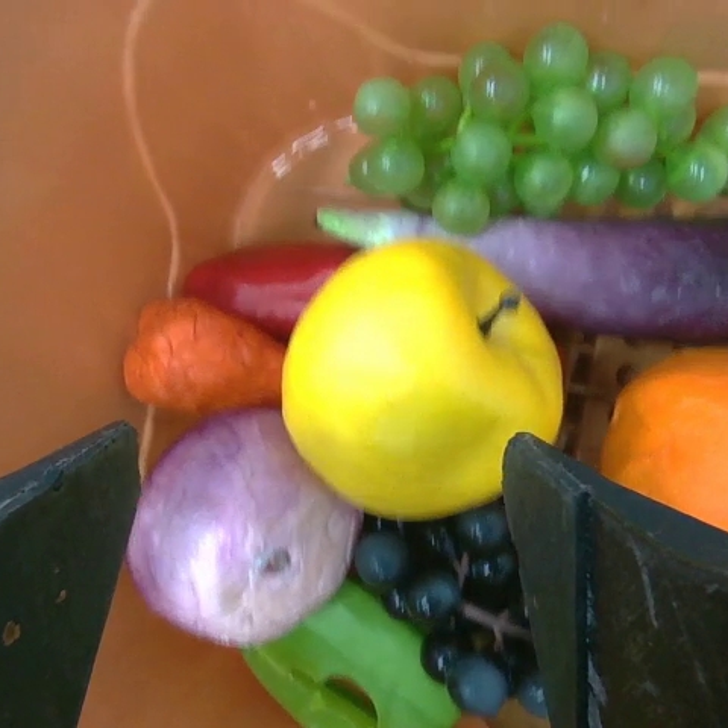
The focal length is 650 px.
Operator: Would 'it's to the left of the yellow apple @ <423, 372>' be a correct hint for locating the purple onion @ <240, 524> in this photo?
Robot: yes
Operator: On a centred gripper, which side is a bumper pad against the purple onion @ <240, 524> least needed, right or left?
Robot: right
